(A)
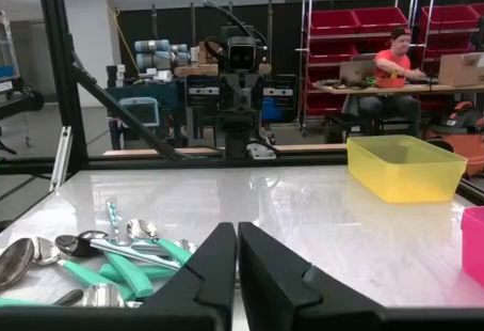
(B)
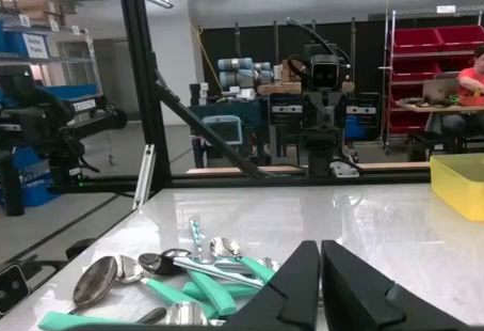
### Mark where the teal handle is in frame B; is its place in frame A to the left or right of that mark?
left

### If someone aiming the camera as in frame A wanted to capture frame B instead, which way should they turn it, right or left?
left

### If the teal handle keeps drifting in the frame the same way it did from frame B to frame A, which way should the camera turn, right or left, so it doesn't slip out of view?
left

